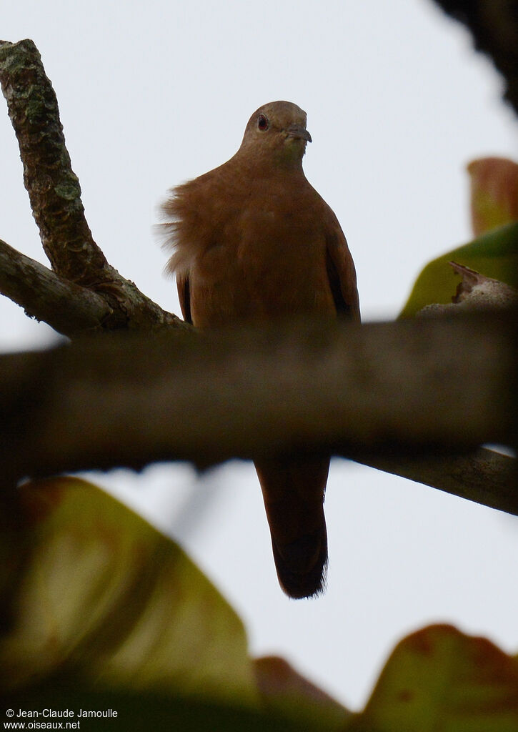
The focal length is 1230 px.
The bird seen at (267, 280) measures 58 millimetres across.
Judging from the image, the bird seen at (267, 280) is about 160 millimetres long.
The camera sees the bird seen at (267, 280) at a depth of 405 millimetres.
